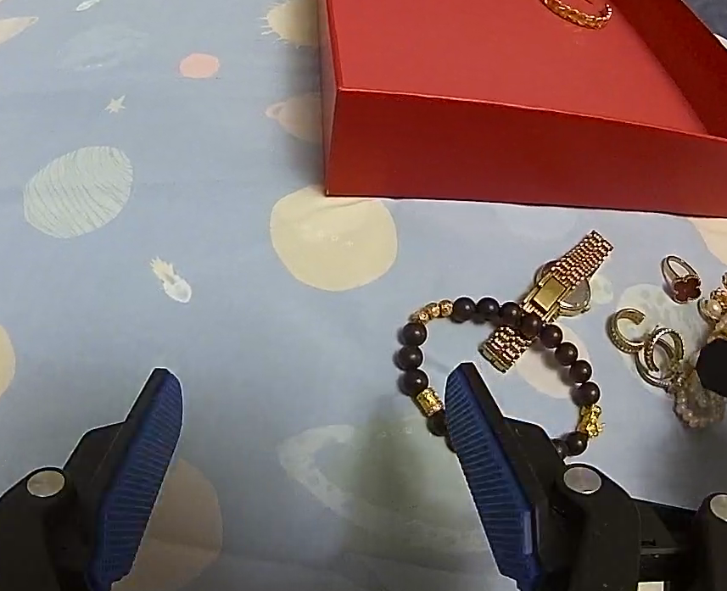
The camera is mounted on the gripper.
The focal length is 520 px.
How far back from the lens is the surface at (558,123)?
The camera is 16.6 centimeters from the surface at (558,123).
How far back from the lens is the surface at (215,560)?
The camera is 12.5 centimeters from the surface at (215,560).
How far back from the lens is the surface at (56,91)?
The camera is 20.5 centimeters from the surface at (56,91).
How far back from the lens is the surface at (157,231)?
The camera is 17.5 centimeters from the surface at (157,231).
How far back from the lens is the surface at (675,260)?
The camera is 20.3 centimeters from the surface at (675,260).
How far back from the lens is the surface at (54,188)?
The camera is 17.8 centimeters from the surface at (54,188).
